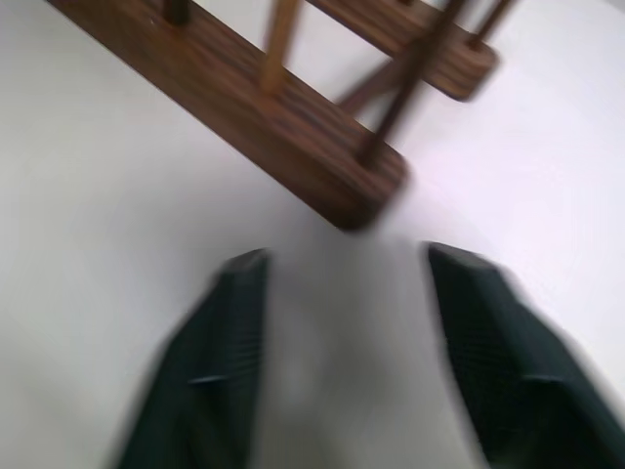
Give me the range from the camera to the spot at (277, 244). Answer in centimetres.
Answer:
11.4 centimetres
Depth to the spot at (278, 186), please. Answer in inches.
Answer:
5.0 inches
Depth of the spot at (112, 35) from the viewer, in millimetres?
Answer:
138 millimetres
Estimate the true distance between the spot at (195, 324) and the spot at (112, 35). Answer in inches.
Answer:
4.8 inches
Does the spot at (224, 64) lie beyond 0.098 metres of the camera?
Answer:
Yes
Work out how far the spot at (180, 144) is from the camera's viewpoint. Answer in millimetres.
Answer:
127 millimetres
